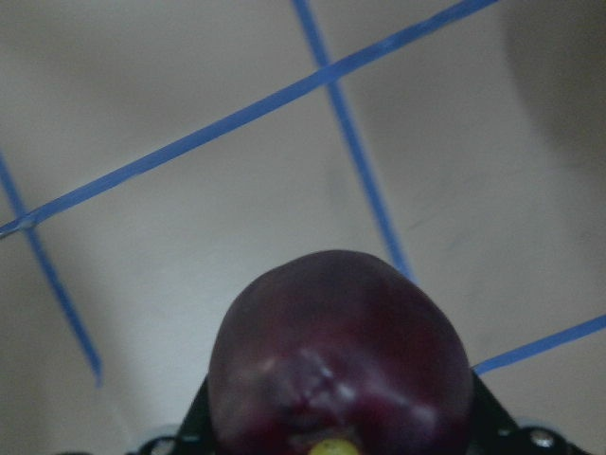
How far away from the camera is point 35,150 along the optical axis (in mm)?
317

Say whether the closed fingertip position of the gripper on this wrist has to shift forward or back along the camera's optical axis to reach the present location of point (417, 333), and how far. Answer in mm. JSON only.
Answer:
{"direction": "back", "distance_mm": 41}

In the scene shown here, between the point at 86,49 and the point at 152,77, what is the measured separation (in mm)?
49

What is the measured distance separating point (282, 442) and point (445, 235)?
24.2cm

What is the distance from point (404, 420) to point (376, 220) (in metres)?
0.221

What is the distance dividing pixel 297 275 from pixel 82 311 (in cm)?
27.0

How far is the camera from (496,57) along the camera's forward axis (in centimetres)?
29.8

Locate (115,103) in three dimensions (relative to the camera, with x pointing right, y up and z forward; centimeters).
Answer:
(-13.4, 8.7, 31.0)

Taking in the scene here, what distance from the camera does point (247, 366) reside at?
11.3 centimetres

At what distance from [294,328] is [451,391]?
44 mm

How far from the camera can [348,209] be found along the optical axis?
1.043ft

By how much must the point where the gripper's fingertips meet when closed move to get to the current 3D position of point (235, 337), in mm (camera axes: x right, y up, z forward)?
(-31, 27, -37)

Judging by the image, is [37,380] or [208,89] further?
[37,380]

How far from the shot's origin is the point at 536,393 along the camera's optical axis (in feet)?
1.106

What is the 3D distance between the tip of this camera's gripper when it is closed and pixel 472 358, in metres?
0.212

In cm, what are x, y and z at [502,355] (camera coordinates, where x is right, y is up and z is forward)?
(14.9, -9.7, 33.2)

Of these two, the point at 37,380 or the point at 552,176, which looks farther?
the point at 37,380

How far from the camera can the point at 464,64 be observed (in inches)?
11.79

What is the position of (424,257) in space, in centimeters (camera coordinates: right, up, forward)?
(8.7, -2.2, 32.2)

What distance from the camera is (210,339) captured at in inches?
13.27

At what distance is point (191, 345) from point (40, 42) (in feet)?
0.794

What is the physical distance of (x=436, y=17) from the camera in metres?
0.295

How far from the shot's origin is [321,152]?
31.2cm

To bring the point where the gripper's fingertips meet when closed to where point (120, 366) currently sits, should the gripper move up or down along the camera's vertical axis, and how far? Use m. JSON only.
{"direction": "down", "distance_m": 0.050}

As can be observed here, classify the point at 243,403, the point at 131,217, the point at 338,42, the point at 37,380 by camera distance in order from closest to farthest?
the point at 243,403, the point at 338,42, the point at 131,217, the point at 37,380

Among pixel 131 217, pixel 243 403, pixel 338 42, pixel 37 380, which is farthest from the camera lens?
pixel 37 380

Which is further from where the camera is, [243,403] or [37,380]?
[37,380]
